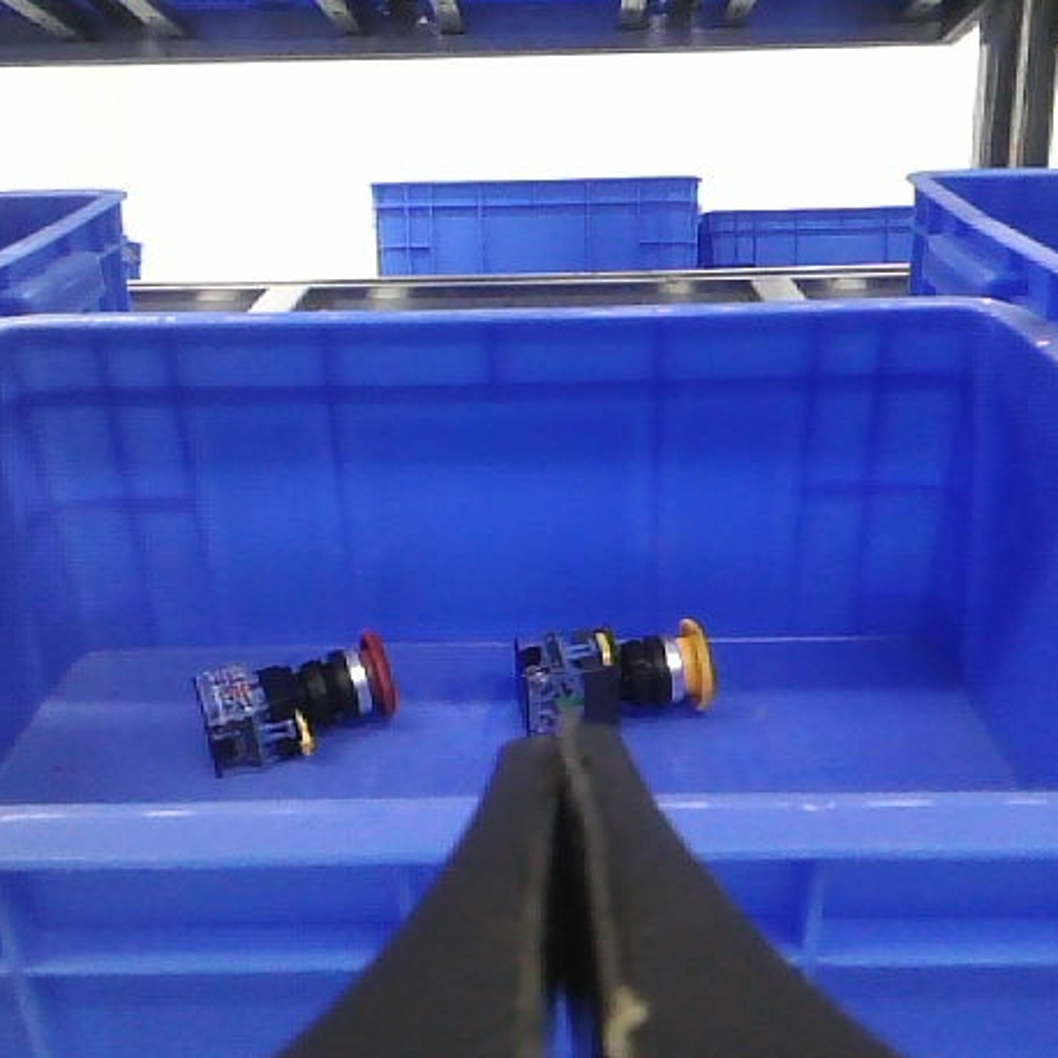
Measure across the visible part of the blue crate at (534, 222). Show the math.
Actual span ≈ 42.3 cm
Edges: (378, 229), (697, 223)
Span in the image = sqrt((697 - 378)^2 + (229 - 223)^2) = 319 px
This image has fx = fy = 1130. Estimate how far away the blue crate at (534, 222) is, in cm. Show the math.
Depth = focal length * actual span / span in the image = 1130 * 42.3 / 319 = 149.8 cm
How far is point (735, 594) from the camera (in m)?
0.522
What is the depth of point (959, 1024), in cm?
21.1
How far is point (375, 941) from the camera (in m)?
0.199
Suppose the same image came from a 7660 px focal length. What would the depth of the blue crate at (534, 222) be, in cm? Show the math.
Depth = focal length * actual span / span in the image = 7660 * 42.3 / 319 = 1015.7 cm
